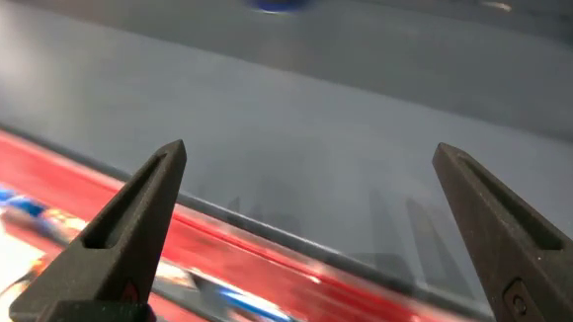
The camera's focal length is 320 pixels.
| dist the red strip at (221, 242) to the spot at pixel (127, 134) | 110mm |
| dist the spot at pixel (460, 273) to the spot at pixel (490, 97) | 162mm |
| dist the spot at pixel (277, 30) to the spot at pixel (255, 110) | 110mm |
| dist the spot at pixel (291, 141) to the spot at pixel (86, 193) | 147mm |
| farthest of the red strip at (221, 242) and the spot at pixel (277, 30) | The spot at pixel (277, 30) |
